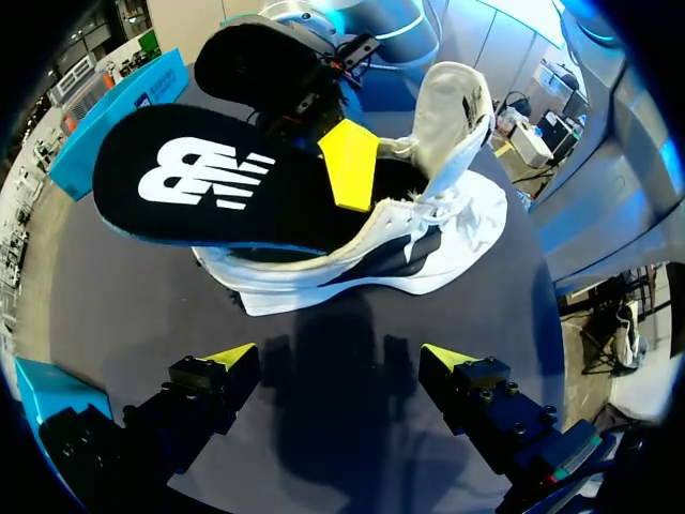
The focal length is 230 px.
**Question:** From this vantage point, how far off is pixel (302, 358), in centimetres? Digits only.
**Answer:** 18.2

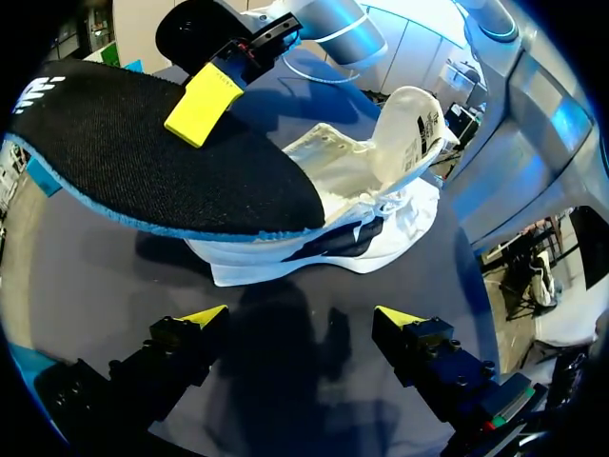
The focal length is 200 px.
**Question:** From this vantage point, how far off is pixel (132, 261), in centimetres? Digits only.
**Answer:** 18.3

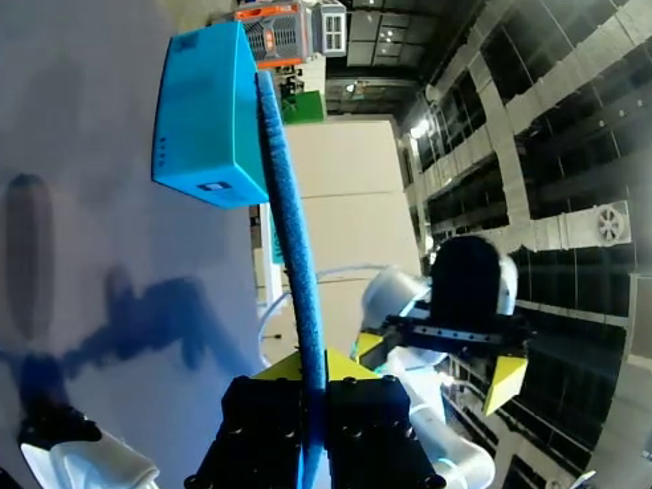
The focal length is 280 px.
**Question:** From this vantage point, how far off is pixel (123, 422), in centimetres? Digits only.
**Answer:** 21.7

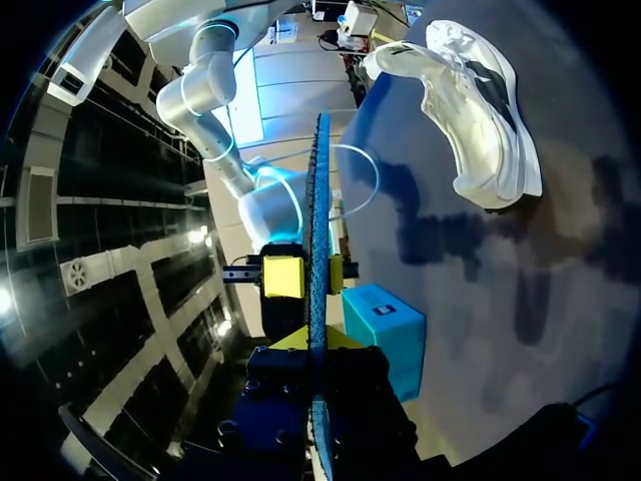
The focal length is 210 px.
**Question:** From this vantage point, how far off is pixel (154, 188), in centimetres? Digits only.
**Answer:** 409.9

